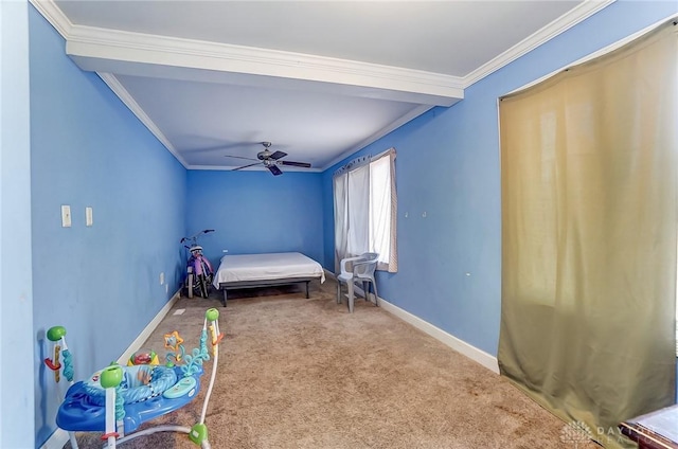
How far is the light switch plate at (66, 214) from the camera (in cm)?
178.5
